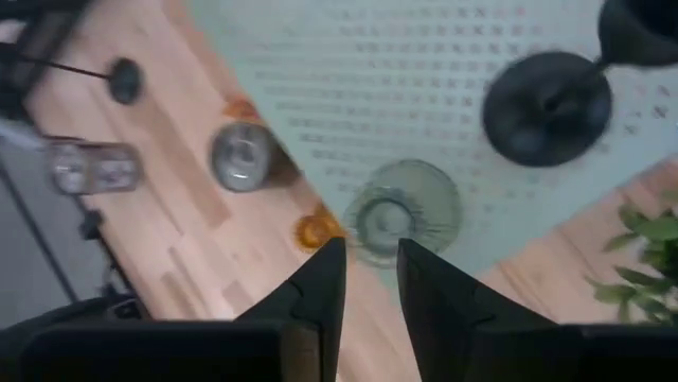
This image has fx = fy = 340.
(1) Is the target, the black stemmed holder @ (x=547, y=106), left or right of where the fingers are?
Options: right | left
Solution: right
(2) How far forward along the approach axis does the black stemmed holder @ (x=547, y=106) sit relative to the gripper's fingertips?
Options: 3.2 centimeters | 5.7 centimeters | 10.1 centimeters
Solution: 10.1 centimeters
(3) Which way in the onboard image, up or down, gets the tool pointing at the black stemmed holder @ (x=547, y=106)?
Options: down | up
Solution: up
